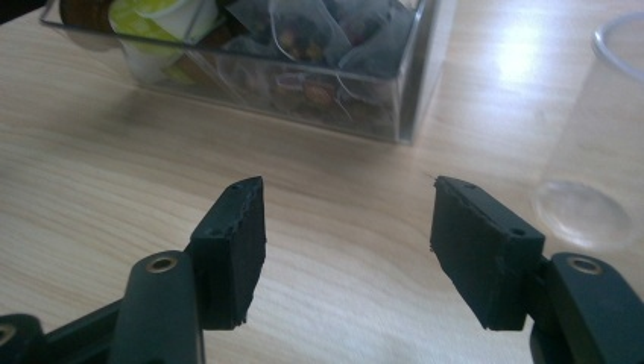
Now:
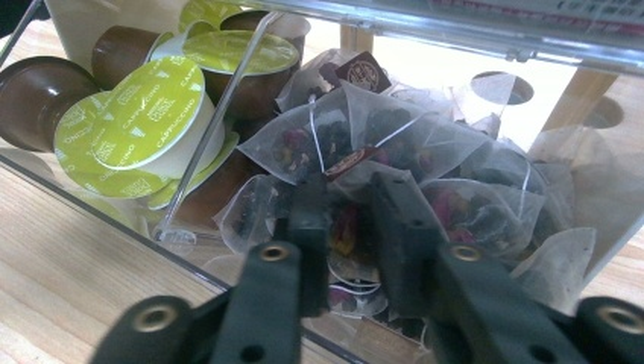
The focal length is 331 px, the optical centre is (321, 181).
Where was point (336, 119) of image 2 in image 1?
out of view
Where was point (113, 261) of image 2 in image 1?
[140, 125]
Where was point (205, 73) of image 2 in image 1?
out of view
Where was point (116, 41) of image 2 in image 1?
out of view
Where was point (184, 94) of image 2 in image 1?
out of view
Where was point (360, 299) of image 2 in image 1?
[302, 74]
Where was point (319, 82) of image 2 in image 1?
out of view
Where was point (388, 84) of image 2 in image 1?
out of view
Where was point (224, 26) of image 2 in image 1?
out of view
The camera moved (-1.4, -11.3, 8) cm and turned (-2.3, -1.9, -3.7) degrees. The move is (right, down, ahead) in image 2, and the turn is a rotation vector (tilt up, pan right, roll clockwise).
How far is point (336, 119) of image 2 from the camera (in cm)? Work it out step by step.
Match in image 1: out of view, so can't triangulate
Depth by eye ≈ 13.7 cm
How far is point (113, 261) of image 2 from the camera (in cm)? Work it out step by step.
Match in image 1: (140, 125)
Lens distortion: small
Without the rotation = (140, 125) rotated by (2.3, 1.9, 3.7) degrees = (157, 101)
Shift in y = 101 - 261 = -160 px
Pixels from centre = 101 - 181 = -80 px
Depth = (focal length × move down - pixels from centre × move ahead) / shift = (331 × (-11.3) - (-80) × 8) / (-160) = (-3740.3 - (-640)) / (-160) = -3100.3 / (-160) = 19.4 cm
